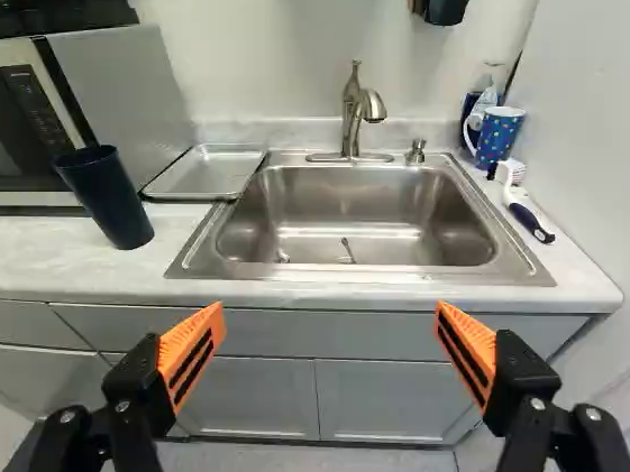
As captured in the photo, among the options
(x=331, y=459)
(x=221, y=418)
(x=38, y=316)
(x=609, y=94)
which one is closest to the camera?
(x=609, y=94)

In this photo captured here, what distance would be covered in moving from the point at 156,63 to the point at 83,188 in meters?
0.42

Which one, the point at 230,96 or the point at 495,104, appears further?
the point at 230,96

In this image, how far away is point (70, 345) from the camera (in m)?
0.54

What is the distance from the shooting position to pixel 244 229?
2.060ft

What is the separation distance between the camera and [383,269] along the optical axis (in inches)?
16.98

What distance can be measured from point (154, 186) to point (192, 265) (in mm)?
292

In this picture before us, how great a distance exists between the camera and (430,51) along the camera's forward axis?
0.70 metres

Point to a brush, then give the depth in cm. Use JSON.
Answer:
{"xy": [528, 212], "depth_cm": 49.2}

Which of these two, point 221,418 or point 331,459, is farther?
point 331,459

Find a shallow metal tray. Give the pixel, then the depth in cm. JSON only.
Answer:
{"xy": [207, 174], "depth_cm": 73.5}

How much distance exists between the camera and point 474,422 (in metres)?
0.67

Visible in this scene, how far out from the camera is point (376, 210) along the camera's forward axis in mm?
809

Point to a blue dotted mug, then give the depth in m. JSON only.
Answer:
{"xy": [498, 136], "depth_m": 0.633}

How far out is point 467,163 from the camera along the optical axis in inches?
29.37

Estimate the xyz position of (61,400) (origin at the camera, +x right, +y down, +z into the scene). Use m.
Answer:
(-0.670, 0.436, 0.694)

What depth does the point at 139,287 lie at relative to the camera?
430 mm

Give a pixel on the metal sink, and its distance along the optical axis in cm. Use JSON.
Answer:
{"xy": [356, 220], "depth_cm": 83.1}

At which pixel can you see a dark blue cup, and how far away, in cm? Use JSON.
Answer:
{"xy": [107, 197], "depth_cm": 43.7}

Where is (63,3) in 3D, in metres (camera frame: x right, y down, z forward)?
(-0.427, -0.395, 0.462)

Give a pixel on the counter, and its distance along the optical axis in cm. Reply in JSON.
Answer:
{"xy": [47, 243], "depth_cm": 53.3}

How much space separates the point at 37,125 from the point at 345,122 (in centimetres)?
62.4

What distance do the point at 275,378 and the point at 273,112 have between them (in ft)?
2.39
